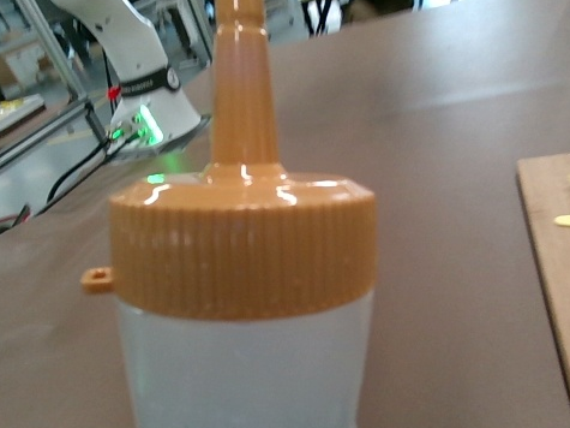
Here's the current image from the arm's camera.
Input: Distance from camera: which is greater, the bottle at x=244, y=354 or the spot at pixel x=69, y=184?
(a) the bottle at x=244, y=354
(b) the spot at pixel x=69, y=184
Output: (b) the spot at pixel x=69, y=184
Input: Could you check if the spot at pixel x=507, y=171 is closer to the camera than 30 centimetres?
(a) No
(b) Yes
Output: (a) No
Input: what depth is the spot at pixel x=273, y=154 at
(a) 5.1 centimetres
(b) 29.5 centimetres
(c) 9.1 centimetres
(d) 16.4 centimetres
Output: (c) 9.1 centimetres
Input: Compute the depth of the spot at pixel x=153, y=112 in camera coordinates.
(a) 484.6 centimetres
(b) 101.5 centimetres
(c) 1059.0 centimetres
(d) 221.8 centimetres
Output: (b) 101.5 centimetres
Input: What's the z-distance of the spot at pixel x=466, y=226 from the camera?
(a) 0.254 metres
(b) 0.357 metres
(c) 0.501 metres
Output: (c) 0.501 metres
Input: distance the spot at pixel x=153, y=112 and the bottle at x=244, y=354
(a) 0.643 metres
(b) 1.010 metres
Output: (b) 1.010 metres
